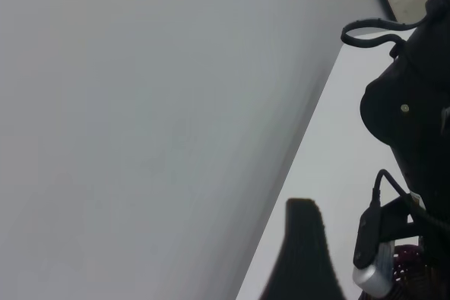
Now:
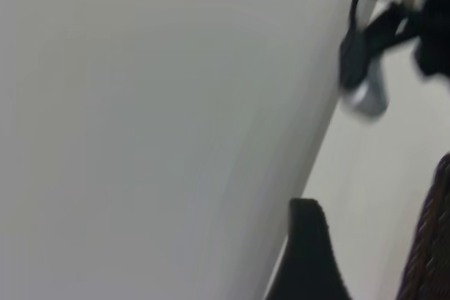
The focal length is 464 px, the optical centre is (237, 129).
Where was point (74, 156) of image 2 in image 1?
out of view
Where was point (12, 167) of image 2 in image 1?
out of view
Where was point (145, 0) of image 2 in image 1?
[87, 105]
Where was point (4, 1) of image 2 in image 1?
out of view
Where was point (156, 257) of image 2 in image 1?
out of view
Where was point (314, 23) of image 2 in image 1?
[252, 133]
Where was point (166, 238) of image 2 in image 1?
out of view
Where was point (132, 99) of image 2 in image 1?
[62, 202]
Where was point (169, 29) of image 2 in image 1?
[109, 133]
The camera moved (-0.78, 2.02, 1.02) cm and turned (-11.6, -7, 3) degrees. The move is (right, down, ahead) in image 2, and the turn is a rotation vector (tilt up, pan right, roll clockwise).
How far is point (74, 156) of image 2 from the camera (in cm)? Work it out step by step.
In image 1: out of view, so can't triangulate
Depth ~ 61.9 cm
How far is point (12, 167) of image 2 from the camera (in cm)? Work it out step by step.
In image 1: out of view, so can't triangulate
Depth ~ 58.4 cm
